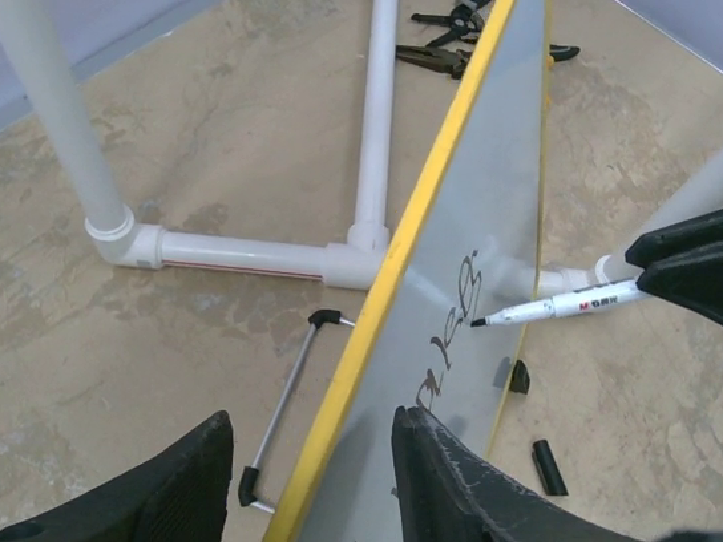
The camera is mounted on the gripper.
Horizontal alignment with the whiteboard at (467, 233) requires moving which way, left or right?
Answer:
The answer is right.
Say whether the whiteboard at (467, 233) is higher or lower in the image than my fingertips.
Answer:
In the image, the whiteboard at (467, 233) appears higher than the fingertips.
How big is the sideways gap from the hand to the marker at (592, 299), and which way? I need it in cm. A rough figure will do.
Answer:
For the marker at (592, 299): 11 cm to the right.
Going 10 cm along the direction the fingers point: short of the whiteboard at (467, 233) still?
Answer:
No
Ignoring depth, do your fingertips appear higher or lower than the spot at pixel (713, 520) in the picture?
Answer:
In the picture, the fingertips appear higher than the spot at pixel (713, 520).
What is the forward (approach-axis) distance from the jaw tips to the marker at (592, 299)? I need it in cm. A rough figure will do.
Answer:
About 8 cm.
